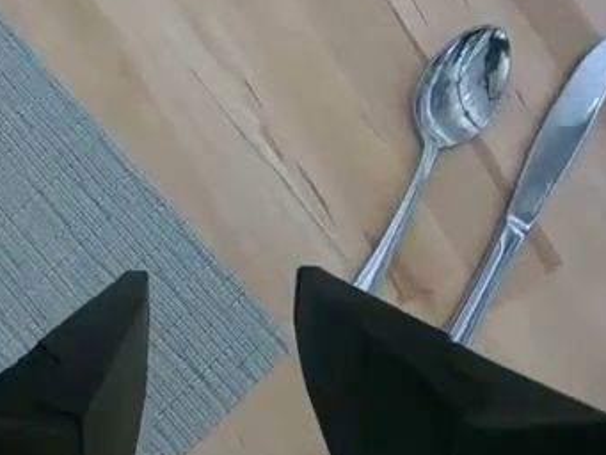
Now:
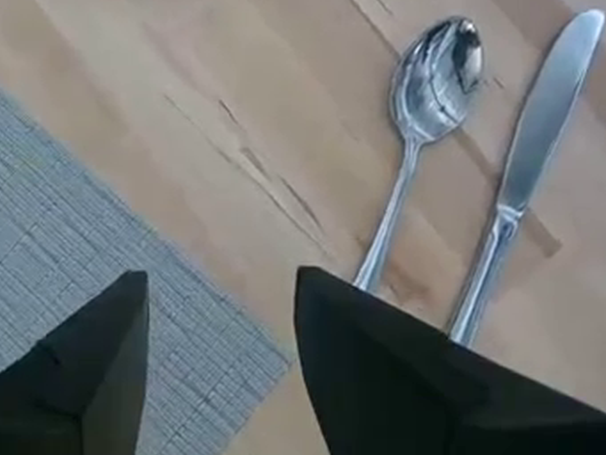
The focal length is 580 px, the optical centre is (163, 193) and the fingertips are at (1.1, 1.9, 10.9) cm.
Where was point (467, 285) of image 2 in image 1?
[468, 292]
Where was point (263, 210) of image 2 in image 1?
[276, 193]
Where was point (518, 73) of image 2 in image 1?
[539, 90]
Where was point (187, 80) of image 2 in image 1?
[215, 58]
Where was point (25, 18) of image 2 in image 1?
out of view
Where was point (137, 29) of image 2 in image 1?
[172, 1]
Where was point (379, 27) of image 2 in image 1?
[410, 29]
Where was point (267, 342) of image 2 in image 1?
[267, 325]
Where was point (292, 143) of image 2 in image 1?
[312, 131]
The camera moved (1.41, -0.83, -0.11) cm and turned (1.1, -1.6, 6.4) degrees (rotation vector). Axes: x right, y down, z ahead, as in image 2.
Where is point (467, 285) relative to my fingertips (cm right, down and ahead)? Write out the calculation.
In image 1: (468, 292)
Lens distortion: small
Corrected for the turn = (468, 292) rotated by (-1.1, 1.6, -6.4) degrees = (500, 269)
Parallax in x = 500 − 467 = 33 px
Pixels from centre = 500 − 163 = 337 px
Depth = (focal length × move right − pixels from centre × move ahead) / parallax = (580 × 1.41 − 337 × (-0.11)) / 33 = (817.8 − (-37.07)) / 33 = 854.87 / 33 = 25.9 cm
Right of the camera = (x − centre x) × depth / focal length = (467 − 163) × 25.9 / 580 = 13.6 cm
Down from the camera = (y − centre y) × depth / focal length = (285 − 193) × 25.9 / 580 = 4.1 cm
Offset = (right, down, depth) − fingertips = (13.6, 4.1, 25.9) − (1.1, 1.9, 10.9) = (12.5, 2.2, 15.0) cm
Between the fingers? no
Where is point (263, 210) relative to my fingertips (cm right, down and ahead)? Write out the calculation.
In image 1: (276, 193)
Lens distortion: small
Corrected for the turn = (276, 193) rotated by (-1.1, 1.6, -6.4) degrees = (293, 191)
Parallax in x = 293 − 263 = 30 px
Pixels from centre = 293 − 163 = 130 px
Depth = (focal length × move right − pixels from centre × move ahead) / parallax = (580 × 1.41 − 130 × (-0.11)) / 30 = (817.8 − (-14.3)) / 30 = 832.1 / 30 = 27.7 cm
Right of the camera = (x − centre x) × depth / focal length = (263 − 163) × 27.7 / 580 = 4.8 cm
Down from the camera = (y − centre y) × depth / focal length = (210 − 193) × 27.7 / 580 = 0.8 cm
Offset = (right, down, depth) − fingertips = (4.8, 0.8, 27.7) − (1.1, 1.9, 10.9) = (3.7, -1.1, 16.8) cm
Between the fingers? no
